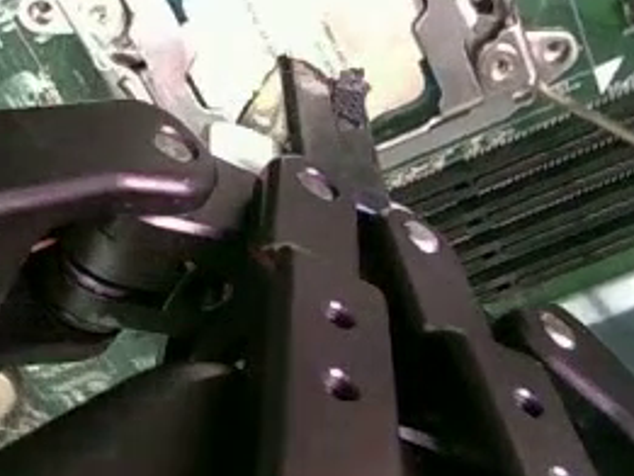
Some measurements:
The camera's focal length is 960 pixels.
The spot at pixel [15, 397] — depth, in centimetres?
24.2 centimetres

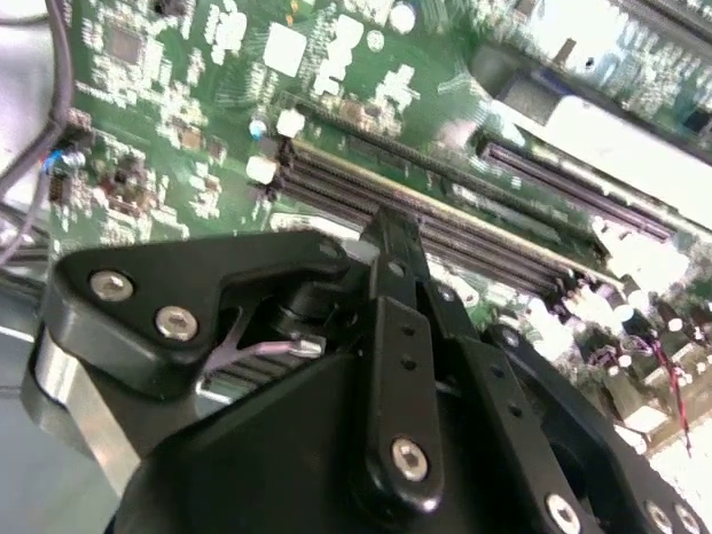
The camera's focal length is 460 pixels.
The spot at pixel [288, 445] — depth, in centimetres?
6.4 centimetres

